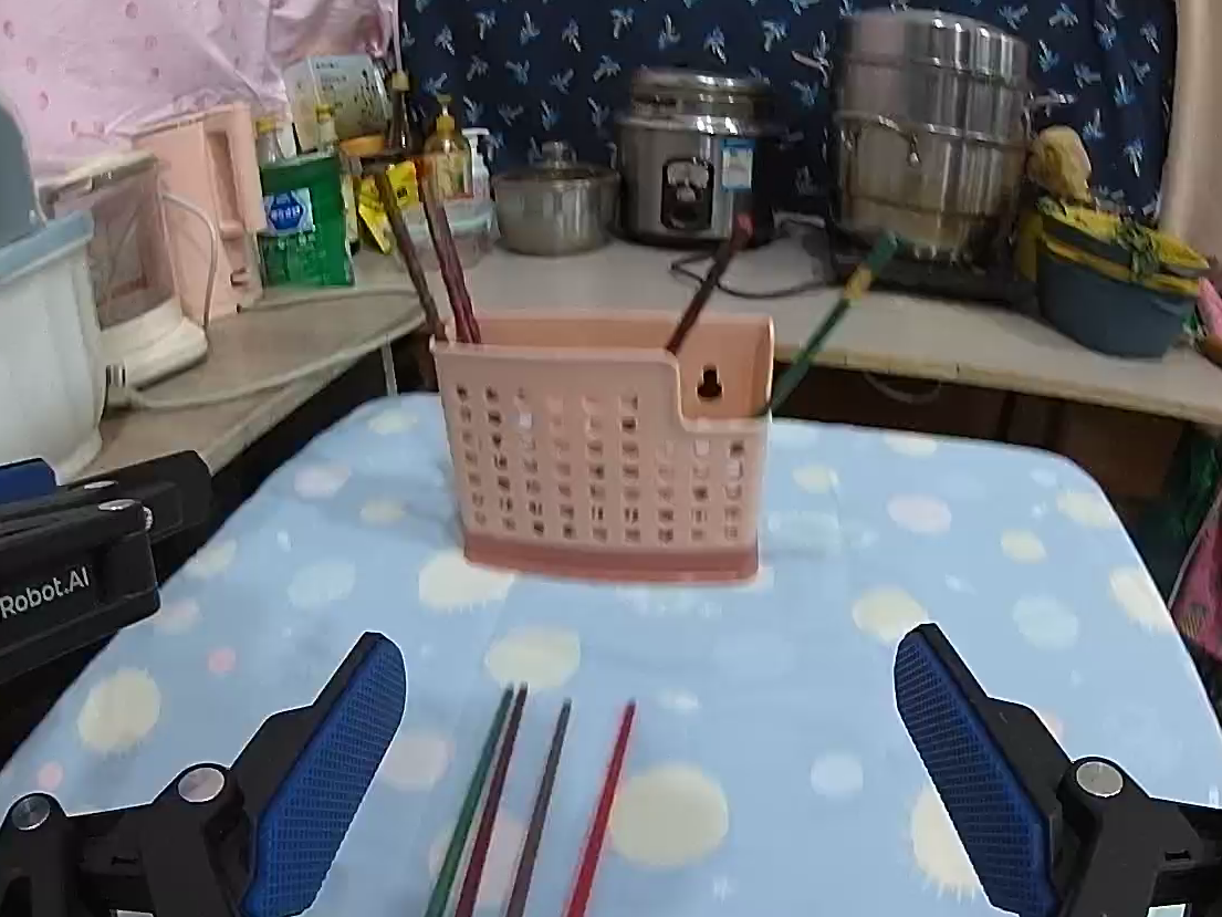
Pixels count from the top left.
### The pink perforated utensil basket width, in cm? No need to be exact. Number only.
18

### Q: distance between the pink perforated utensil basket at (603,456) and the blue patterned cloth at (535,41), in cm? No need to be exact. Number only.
106

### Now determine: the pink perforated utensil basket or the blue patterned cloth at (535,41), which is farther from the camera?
blue patterned cloth

